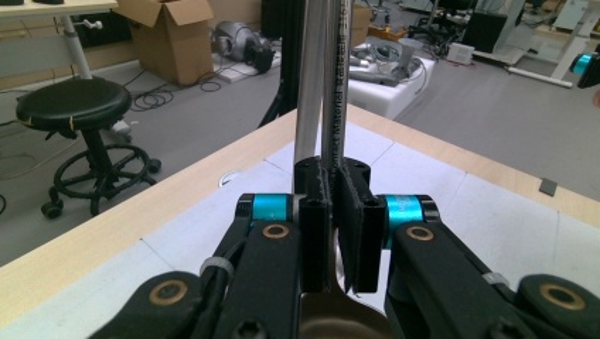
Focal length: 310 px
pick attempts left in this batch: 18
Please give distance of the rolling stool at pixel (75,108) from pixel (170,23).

1.14 m

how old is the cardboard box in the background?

Can't tell the box's age from a photo.

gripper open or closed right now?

The jaws look closed or very nearly closed.

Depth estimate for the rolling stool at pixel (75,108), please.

0.93 m

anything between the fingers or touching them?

looks like a metallic utensil, maybe a spoon

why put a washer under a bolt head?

It spreads the clamping load and protects the surface from damage.

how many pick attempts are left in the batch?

There are 18 pick attempts left.

